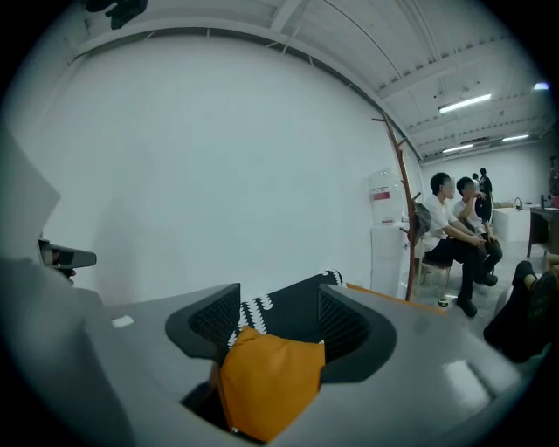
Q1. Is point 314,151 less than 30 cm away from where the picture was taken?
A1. No

